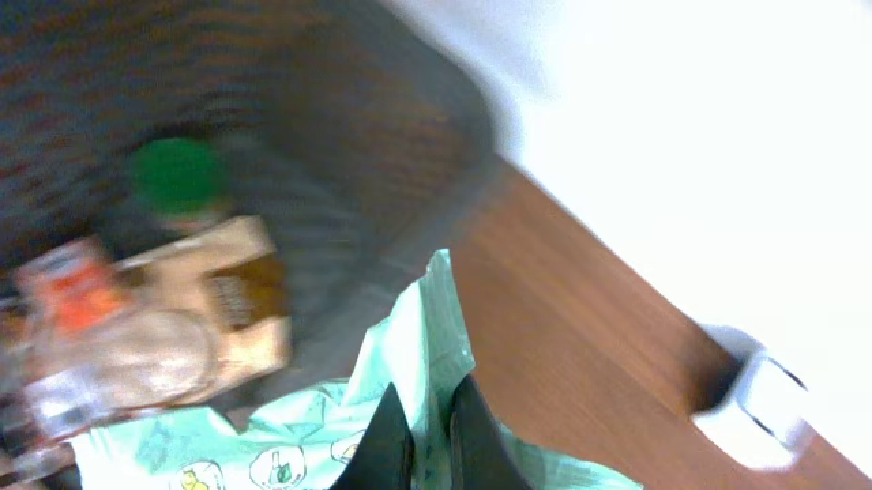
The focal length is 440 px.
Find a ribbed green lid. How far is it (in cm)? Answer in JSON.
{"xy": [180, 178], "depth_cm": 39.1}
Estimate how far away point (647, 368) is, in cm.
62.3
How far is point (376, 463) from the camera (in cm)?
6.3
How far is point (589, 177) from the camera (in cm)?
61.4
